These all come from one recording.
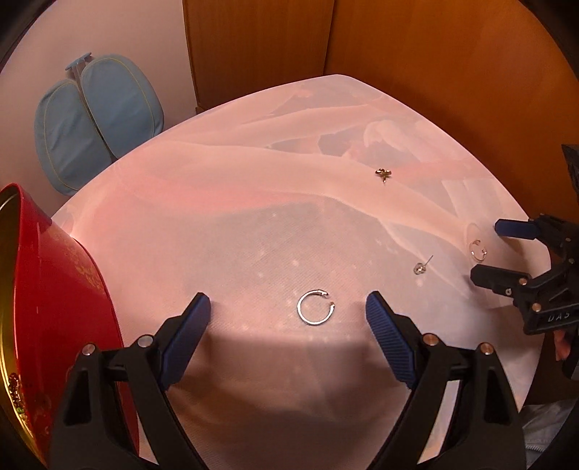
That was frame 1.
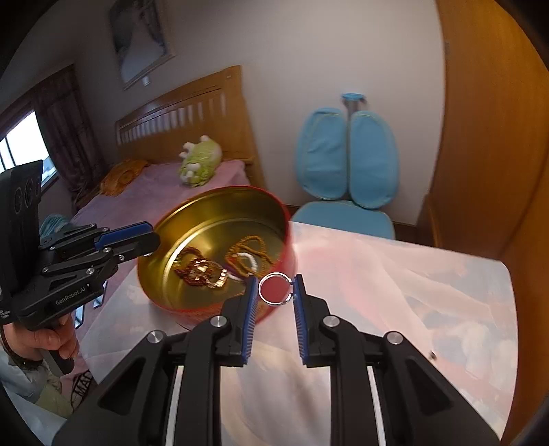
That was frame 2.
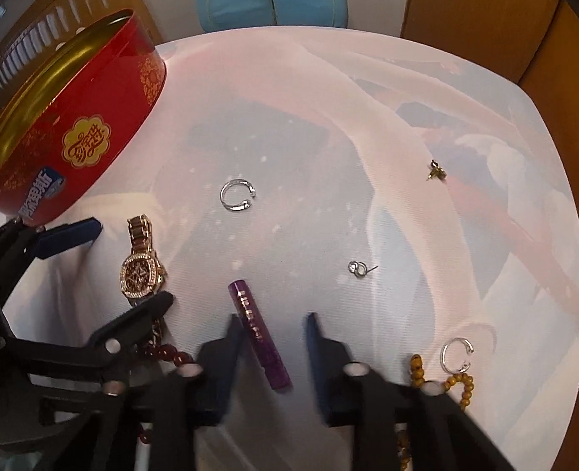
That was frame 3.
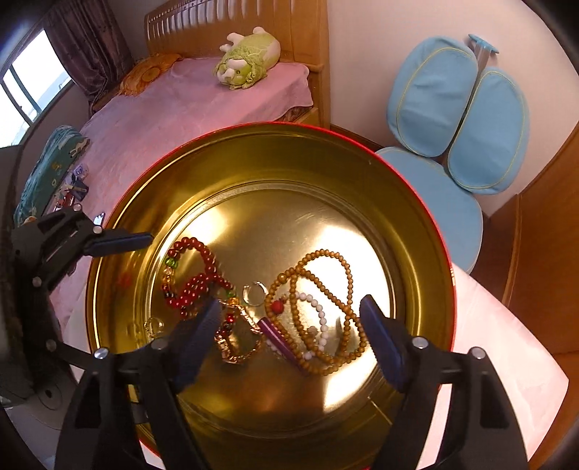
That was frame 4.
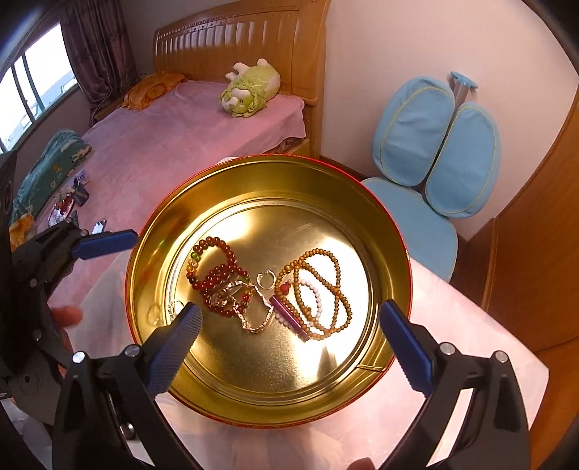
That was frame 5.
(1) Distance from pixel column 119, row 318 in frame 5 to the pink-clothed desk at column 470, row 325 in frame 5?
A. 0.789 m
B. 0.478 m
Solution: B
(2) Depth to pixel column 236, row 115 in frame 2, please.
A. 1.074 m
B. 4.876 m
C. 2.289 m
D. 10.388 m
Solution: A
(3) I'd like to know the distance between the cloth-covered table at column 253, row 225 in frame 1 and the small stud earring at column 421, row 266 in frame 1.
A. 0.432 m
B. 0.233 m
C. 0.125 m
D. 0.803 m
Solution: C
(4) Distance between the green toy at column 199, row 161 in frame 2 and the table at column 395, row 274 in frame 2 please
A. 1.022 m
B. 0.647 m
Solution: A
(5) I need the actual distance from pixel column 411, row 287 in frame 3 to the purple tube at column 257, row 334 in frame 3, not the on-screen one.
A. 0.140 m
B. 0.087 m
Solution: B
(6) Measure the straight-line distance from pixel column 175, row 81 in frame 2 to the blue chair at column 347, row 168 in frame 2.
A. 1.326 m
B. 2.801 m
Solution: A
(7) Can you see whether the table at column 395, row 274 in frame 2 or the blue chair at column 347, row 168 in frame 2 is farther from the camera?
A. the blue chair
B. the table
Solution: A
